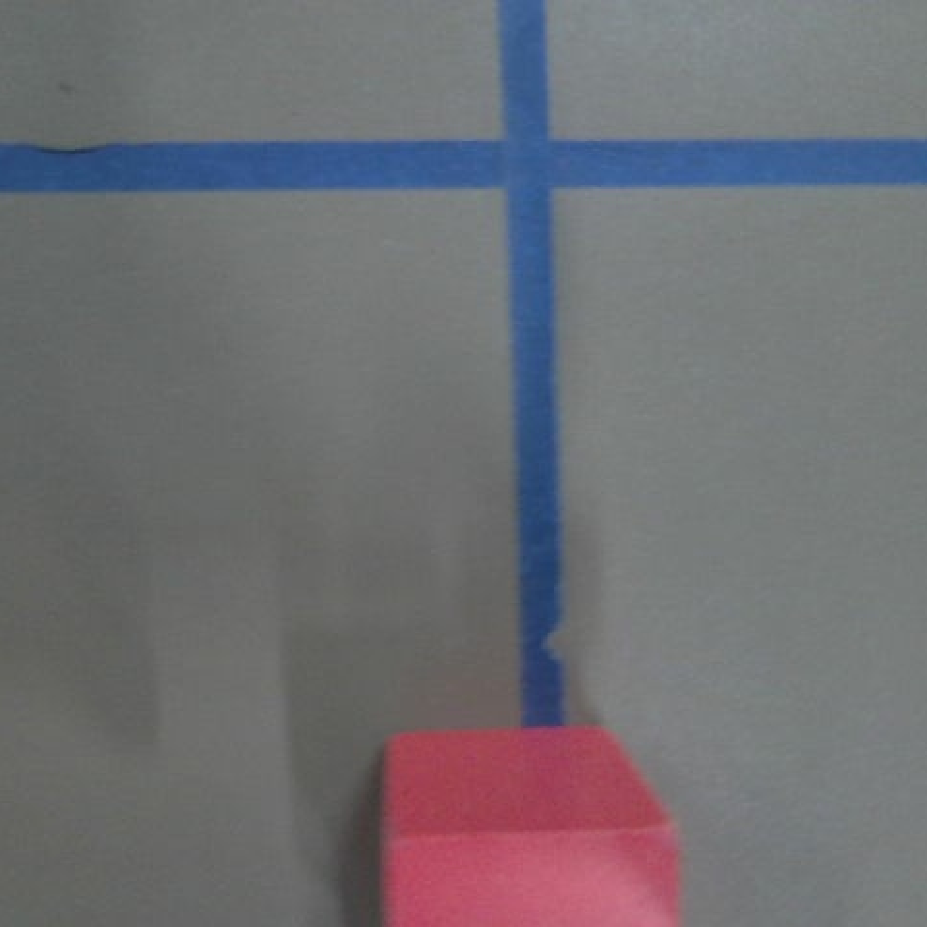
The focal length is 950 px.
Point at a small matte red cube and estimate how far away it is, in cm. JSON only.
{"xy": [533, 825], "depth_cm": 15.9}
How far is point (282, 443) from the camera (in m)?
0.20
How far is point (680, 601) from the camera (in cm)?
21.3
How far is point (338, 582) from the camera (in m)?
0.21
